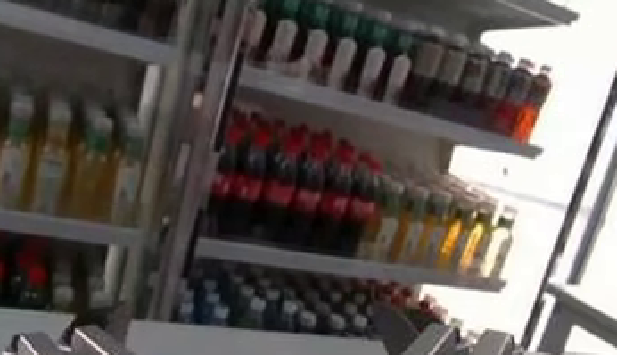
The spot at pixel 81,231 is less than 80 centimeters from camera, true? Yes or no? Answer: No
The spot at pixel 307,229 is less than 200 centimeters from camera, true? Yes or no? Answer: Yes
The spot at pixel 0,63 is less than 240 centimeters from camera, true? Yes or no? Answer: Yes
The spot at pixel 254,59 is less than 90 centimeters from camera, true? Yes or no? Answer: No
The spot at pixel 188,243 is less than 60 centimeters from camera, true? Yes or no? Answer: No
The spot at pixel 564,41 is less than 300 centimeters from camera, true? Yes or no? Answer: Yes
